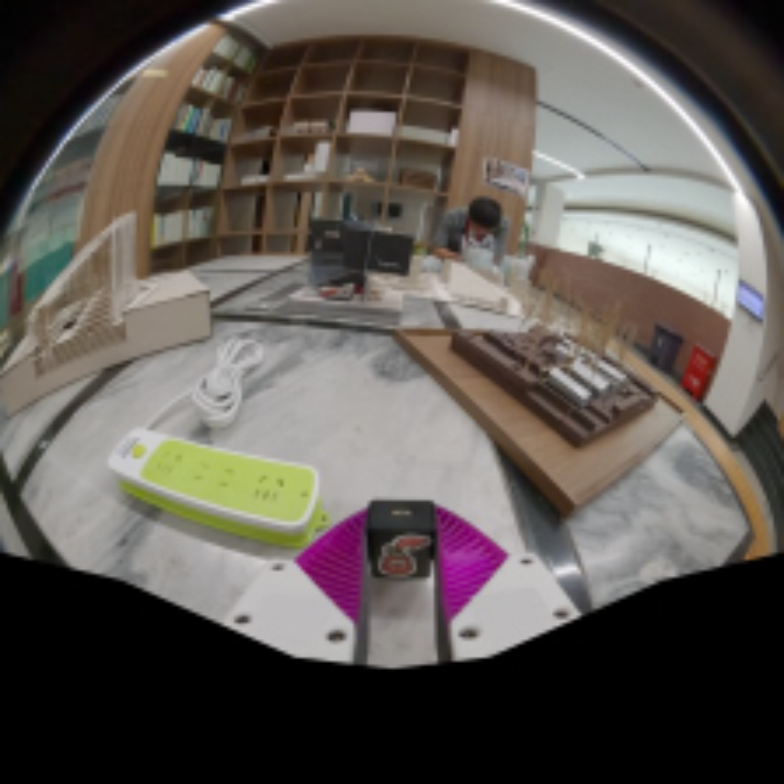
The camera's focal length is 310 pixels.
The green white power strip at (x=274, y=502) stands 3.1 centimeters high.
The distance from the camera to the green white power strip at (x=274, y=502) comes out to 18.8 centimeters.
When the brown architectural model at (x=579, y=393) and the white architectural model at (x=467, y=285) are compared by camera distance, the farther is the white architectural model.
